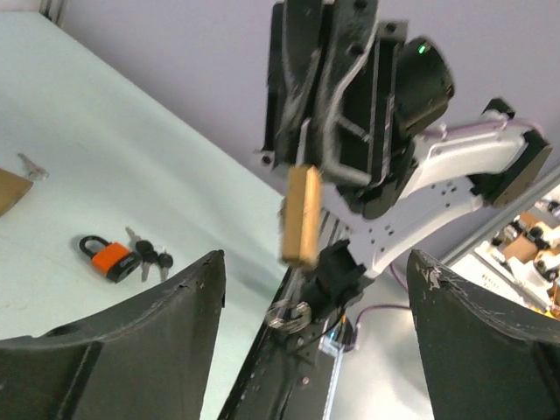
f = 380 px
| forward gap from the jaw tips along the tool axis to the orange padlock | 17.4 centimeters. |
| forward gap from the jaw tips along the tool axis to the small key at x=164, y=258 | 21.0 centimeters. |
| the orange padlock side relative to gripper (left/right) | Left. |
